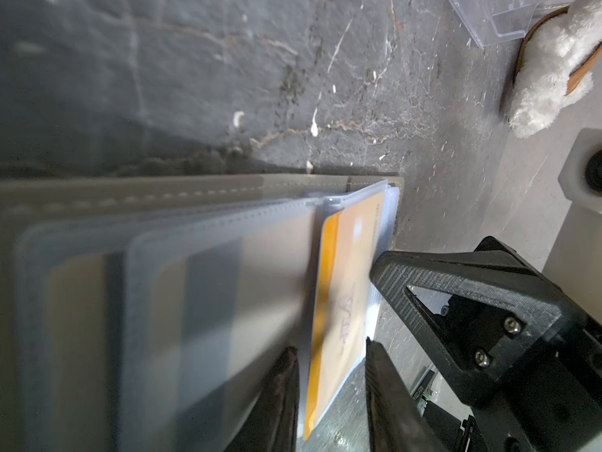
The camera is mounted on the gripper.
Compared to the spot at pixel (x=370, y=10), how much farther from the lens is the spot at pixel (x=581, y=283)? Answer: 2.2 cm.
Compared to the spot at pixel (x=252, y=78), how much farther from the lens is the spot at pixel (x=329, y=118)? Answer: 2.4 cm.
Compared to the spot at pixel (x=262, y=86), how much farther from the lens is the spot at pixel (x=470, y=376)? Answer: 5.1 cm.
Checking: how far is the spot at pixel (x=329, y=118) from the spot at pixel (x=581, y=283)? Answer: 14.1 cm.
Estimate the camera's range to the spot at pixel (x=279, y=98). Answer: 7.4 cm.
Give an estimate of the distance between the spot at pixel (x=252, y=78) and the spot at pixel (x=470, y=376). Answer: 14.6 cm.
